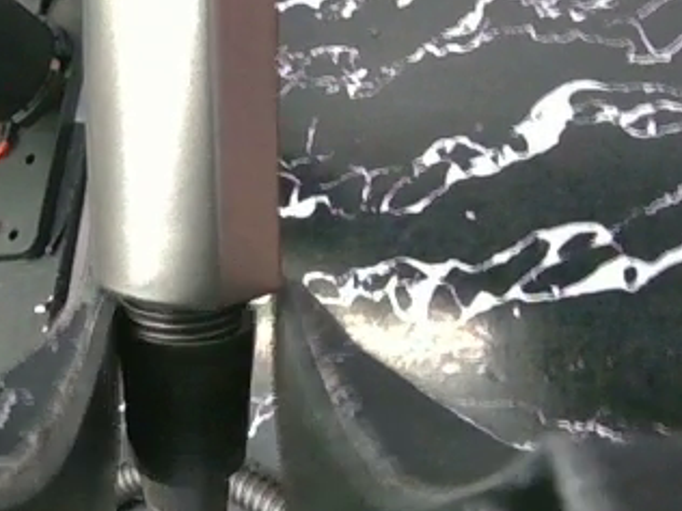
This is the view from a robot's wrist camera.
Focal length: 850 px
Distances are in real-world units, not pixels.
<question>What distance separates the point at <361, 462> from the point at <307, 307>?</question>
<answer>0.053 meters</answer>
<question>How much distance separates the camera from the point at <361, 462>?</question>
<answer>0.068 meters</answer>
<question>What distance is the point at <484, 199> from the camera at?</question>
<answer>0.316 meters</answer>
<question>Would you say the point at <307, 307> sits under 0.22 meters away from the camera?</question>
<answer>yes</answer>
